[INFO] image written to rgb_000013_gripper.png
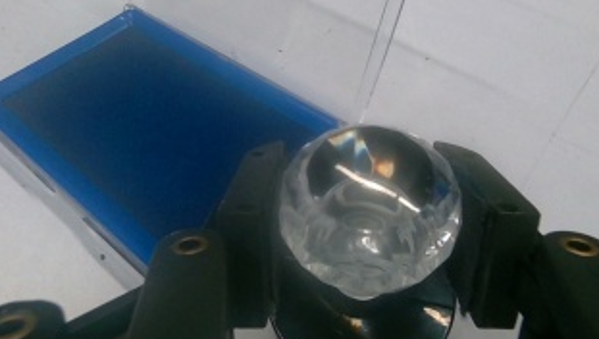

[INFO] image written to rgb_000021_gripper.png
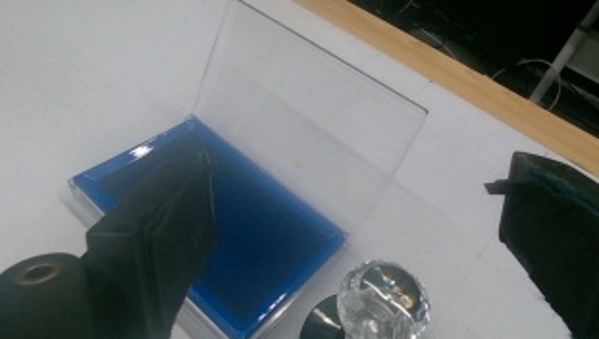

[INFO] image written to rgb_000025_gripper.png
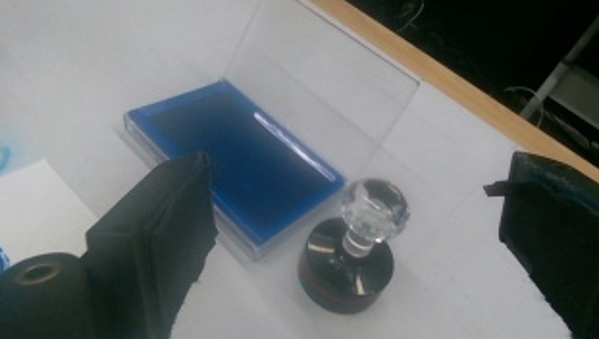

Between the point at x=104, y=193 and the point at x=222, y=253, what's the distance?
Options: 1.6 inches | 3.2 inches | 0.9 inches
3.2 inches
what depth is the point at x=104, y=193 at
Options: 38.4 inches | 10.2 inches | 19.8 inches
10.2 inches
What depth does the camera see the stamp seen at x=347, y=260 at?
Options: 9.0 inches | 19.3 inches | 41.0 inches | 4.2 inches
9.0 inches
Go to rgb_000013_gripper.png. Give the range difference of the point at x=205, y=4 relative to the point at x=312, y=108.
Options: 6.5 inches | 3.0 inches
3.0 inches
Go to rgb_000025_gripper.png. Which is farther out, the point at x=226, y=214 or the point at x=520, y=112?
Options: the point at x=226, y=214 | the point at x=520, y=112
the point at x=520, y=112
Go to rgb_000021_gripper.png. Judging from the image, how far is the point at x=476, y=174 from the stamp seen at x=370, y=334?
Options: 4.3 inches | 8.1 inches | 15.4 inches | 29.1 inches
8.1 inches
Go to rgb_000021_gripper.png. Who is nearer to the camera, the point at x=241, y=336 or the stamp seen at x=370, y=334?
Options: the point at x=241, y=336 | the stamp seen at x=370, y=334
the stamp seen at x=370, y=334
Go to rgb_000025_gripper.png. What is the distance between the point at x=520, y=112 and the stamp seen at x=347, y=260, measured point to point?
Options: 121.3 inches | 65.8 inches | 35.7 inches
65.8 inches
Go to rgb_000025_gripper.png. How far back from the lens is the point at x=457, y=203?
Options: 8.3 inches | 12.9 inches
12.9 inches
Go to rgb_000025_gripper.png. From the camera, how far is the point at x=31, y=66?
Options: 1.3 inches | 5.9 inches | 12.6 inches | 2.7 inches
12.6 inches
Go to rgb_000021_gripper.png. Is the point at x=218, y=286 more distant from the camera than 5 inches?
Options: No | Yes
Yes
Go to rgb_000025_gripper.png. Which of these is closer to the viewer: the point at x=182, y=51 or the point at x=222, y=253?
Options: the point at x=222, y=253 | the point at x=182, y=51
the point at x=222, y=253
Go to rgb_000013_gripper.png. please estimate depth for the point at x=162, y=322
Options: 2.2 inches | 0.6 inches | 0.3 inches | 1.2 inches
2.2 inches
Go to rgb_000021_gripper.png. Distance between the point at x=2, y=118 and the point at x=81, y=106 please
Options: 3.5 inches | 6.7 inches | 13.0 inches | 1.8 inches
1.8 inches
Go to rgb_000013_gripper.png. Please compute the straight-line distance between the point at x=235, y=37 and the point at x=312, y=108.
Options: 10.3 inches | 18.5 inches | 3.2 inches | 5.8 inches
3.2 inches
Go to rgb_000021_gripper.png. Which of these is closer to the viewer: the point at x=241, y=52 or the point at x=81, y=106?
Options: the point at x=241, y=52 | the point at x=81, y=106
the point at x=241, y=52
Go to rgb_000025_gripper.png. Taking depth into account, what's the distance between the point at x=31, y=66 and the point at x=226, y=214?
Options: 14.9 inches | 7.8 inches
7.8 inches
